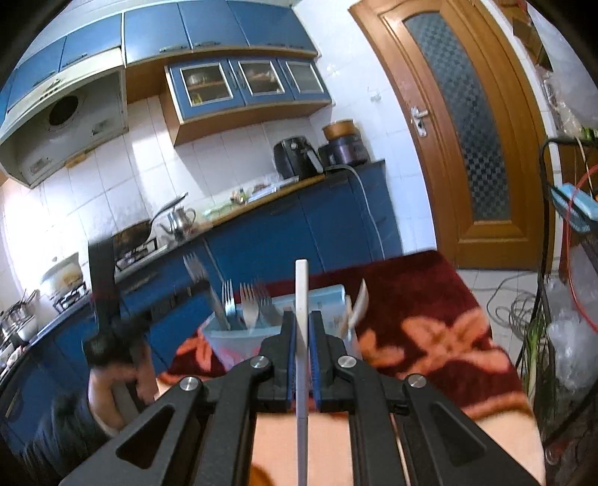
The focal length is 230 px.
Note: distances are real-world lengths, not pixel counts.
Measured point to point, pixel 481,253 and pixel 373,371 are 145.8 cm apart.
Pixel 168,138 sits 105.3 cm from the camera.
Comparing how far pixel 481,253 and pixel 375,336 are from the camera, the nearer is pixel 375,336.
